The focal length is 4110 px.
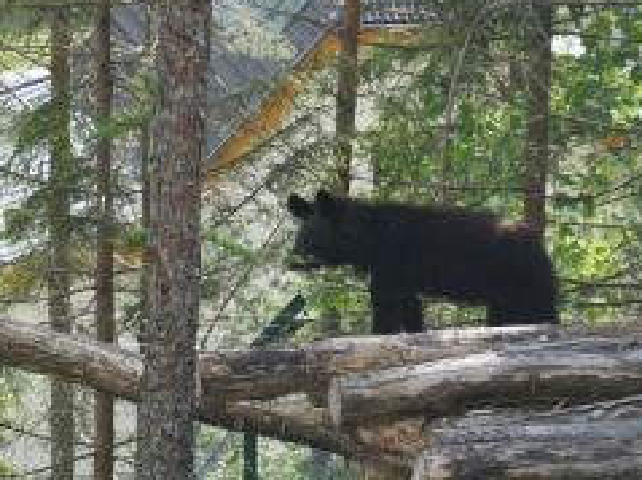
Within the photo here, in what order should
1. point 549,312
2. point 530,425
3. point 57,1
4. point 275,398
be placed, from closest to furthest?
point 530,425, point 275,398, point 549,312, point 57,1

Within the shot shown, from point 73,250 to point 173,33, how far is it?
1265 cm

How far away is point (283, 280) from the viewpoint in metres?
39.0

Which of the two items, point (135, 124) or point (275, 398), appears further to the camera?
point (135, 124)

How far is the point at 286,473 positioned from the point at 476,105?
497 centimetres

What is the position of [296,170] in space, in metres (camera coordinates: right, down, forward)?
(-0.17, -0.48, 28.06)

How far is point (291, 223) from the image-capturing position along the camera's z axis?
112 feet

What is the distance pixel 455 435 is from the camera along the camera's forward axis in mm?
14990

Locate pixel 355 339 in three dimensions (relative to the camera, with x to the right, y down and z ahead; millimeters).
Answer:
(148, 421, 17417)

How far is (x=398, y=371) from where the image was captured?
643 inches

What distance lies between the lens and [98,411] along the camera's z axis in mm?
25448

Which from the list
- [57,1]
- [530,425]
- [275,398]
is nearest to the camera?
[530,425]

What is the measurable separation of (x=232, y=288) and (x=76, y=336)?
11.8 metres

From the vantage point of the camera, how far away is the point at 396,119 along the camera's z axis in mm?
27424

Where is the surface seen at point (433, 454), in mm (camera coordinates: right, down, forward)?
(401, 764, 14626)

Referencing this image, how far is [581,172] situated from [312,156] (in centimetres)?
634

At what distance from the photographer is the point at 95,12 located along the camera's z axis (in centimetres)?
2653

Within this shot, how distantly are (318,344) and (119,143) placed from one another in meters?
13.2

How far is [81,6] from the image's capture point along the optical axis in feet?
89.2

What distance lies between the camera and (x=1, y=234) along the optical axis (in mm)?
27950

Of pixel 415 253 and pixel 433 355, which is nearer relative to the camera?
pixel 433 355

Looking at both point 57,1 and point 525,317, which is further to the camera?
point 57,1

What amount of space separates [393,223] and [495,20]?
229 cm
